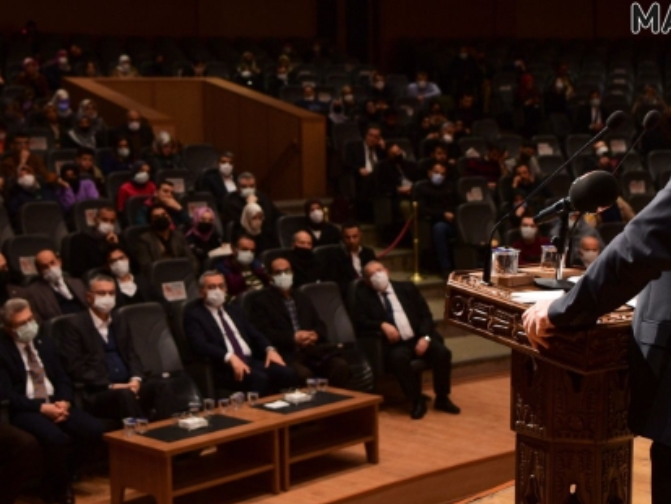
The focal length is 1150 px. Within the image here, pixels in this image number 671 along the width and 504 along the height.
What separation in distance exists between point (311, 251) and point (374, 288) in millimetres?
612

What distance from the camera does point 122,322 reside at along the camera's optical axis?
19.4 ft

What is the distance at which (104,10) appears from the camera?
45.3ft

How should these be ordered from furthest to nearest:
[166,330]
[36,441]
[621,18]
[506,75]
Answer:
[621,18] → [506,75] → [166,330] → [36,441]

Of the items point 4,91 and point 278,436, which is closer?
point 278,436

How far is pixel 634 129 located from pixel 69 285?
7.03m

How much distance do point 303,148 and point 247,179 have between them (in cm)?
176

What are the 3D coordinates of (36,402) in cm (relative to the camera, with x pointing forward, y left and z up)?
(530, 137, -69)

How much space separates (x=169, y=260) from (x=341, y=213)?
237cm

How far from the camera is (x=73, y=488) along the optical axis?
550cm

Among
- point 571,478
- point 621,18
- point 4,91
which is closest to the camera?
point 571,478

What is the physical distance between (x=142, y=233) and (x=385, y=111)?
13.8 feet

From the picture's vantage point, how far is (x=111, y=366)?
19.0 ft

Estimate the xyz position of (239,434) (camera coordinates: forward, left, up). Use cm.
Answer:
(523, 43, -83)

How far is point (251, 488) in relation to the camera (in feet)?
18.3

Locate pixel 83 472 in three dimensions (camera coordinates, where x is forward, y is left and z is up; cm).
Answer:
(574, 125, -109)

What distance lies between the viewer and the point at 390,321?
684cm

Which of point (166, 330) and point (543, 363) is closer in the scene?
point (543, 363)

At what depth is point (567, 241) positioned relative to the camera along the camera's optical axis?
216 cm

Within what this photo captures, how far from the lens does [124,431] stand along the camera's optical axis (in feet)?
17.3

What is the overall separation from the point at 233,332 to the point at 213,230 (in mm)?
1634

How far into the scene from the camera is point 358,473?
226 inches

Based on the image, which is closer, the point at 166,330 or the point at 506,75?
the point at 166,330
